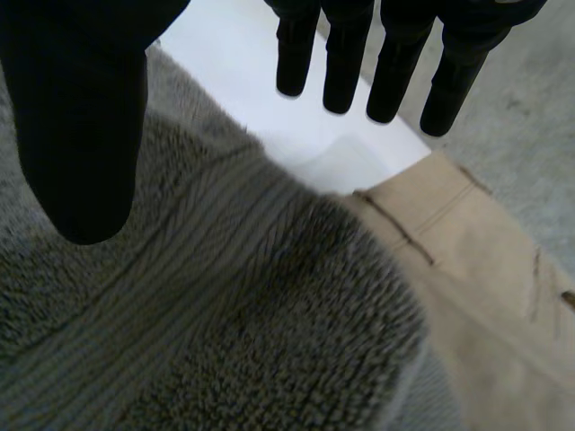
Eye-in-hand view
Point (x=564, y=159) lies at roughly 41.5 cm from the camera.
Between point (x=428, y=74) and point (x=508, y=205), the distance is 20.4 cm.
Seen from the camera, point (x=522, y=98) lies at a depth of 41.5 cm.
